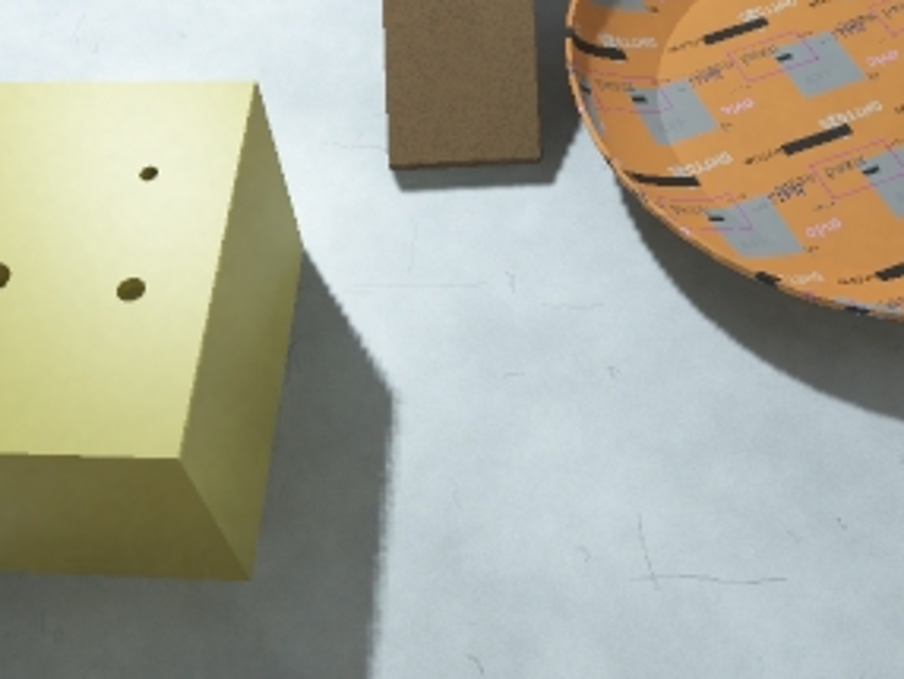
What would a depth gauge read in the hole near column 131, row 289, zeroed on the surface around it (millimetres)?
approximately 4 mm
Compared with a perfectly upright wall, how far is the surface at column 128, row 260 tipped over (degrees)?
approximately 90 degrees
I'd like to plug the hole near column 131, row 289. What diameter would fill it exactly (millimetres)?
approximately 6 mm
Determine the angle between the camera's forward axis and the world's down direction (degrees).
approximately 32 degrees
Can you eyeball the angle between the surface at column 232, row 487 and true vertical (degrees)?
approximately 0 degrees
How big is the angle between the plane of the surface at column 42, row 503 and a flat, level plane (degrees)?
approximately 90 degrees
